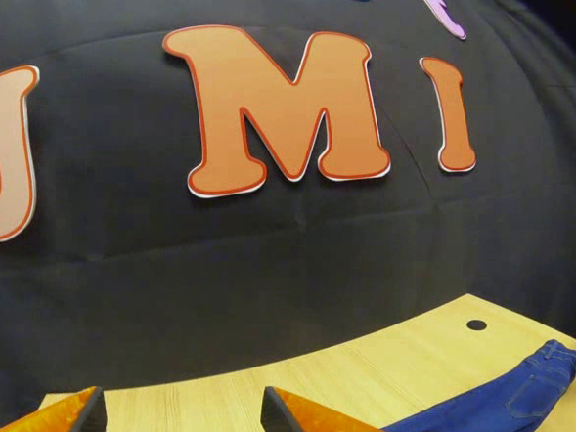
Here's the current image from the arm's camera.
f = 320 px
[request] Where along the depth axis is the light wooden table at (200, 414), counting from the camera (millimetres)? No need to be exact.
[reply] Approx. 216 mm.
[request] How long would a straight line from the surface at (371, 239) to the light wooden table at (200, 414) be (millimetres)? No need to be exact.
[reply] Approx. 238 mm.
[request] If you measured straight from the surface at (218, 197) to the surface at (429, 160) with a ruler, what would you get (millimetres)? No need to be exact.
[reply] Approx. 222 mm.
